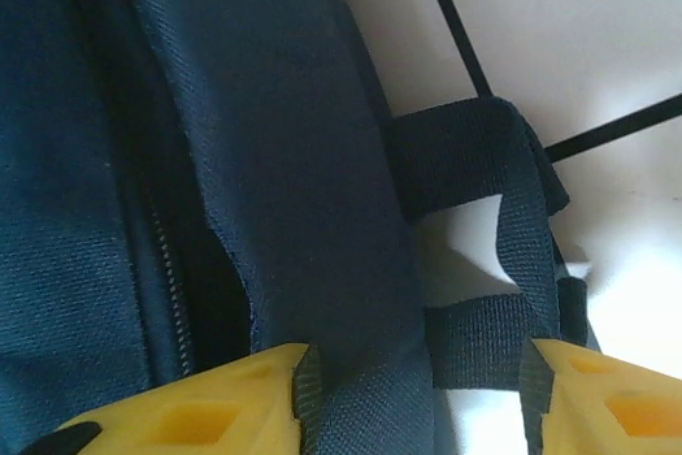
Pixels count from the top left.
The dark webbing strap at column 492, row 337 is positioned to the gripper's right.
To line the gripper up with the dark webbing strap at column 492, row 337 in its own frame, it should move 1.9 cm right and 2.1 cm down.
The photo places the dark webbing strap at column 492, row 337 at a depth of 12.9 cm.
